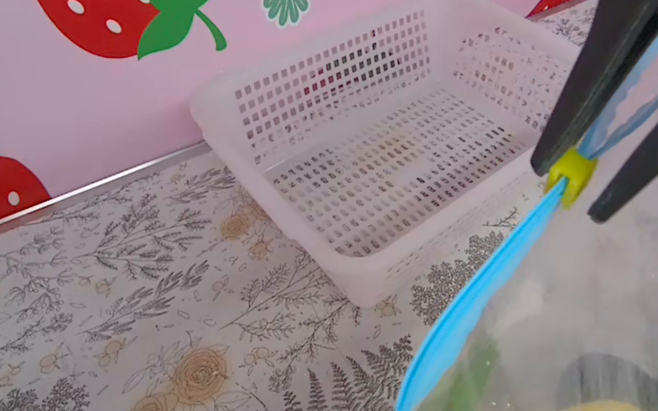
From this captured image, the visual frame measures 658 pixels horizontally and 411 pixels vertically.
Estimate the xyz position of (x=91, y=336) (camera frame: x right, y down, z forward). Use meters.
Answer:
(-0.188, 0.095, 0.503)

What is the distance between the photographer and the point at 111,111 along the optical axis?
615mm

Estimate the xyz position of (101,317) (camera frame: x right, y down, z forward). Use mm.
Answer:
(-185, 83, 514)

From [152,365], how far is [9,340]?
0.123 m

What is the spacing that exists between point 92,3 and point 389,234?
1.129 ft

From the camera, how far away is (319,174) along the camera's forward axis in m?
0.600

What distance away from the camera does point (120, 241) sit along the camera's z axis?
1.859 feet

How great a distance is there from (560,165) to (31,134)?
57.2 centimetres

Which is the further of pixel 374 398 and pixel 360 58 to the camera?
pixel 360 58

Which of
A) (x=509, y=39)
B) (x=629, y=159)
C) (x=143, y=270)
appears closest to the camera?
(x=629, y=159)

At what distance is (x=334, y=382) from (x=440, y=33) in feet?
1.331

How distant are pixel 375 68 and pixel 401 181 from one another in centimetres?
14.4

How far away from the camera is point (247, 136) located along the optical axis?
58.2 cm

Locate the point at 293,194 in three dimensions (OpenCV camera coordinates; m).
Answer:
(-0.032, -0.014, 0.584)

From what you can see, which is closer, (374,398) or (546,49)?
(374,398)

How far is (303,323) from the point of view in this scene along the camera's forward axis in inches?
19.33

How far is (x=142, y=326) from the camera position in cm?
50.5

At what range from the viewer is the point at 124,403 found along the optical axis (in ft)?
1.517

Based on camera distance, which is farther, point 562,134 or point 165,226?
point 165,226

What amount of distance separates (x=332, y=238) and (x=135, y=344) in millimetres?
180

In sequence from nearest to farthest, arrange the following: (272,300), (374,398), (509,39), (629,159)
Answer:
(629,159)
(374,398)
(272,300)
(509,39)

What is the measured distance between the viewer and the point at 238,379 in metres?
0.464

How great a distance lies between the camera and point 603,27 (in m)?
0.122
